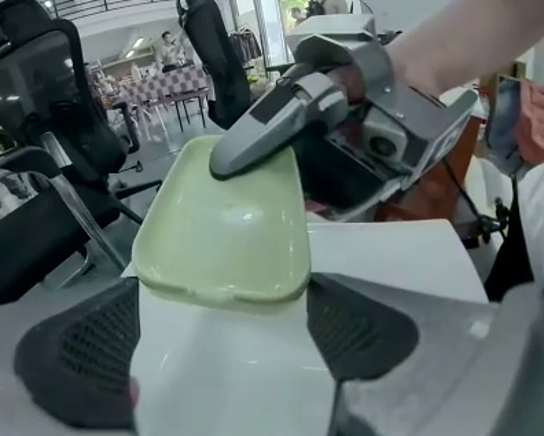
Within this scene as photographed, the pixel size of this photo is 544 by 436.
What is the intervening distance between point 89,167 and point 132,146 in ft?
1.003

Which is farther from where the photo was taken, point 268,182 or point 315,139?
point 315,139

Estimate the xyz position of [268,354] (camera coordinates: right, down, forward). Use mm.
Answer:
(2, 118, 172)

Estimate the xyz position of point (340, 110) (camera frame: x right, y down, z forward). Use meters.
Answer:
(0.050, -0.071, 0.131)

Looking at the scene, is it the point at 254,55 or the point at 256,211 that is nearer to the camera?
the point at 256,211

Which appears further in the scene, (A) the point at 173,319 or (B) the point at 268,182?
(A) the point at 173,319

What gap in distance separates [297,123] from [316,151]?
0.109 feet

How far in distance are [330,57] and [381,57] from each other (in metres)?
0.034

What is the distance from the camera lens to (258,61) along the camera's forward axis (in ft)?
12.463

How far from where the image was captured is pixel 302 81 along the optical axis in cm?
12.0

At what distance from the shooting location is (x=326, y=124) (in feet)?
0.462

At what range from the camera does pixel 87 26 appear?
6.909ft

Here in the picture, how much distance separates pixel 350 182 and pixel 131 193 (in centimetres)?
121.5

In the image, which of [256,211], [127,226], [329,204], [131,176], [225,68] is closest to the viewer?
[256,211]

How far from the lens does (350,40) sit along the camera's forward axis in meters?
0.106

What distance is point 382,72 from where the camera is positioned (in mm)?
109

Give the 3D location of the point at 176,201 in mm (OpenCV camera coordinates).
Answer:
(-56, -8, 114)

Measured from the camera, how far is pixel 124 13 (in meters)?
2.457

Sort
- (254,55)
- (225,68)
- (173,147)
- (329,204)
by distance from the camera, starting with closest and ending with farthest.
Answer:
(329,204) → (225,68) → (173,147) → (254,55)

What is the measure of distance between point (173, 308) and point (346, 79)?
0.828 ft

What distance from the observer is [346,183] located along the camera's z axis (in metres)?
0.146

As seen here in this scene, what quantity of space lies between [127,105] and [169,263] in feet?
3.397

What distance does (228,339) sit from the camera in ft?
0.596
